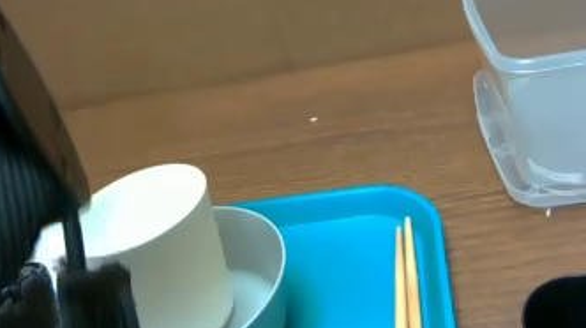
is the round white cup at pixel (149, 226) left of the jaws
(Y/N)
Y.
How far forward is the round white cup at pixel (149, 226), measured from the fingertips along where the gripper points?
0.160 m forward.
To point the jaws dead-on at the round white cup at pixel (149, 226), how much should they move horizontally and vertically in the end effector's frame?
0.091 m left, 0.113 m down.
